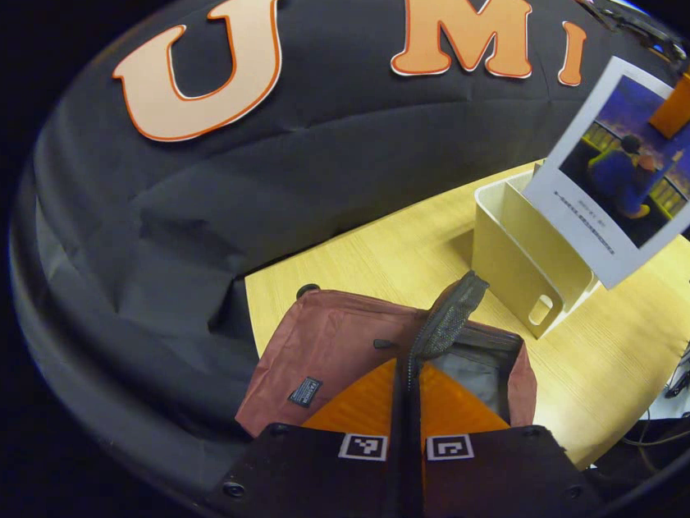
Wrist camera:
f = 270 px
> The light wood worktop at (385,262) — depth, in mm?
Approximately 576 mm
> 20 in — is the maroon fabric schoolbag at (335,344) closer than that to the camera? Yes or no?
Yes
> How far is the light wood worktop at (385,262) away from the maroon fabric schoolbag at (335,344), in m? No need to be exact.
Approximately 0.27 m
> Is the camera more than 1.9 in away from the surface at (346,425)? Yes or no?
Yes
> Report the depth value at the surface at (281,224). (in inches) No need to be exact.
Approximately 22 in
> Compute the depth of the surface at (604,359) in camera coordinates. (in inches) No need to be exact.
Approximately 10 in
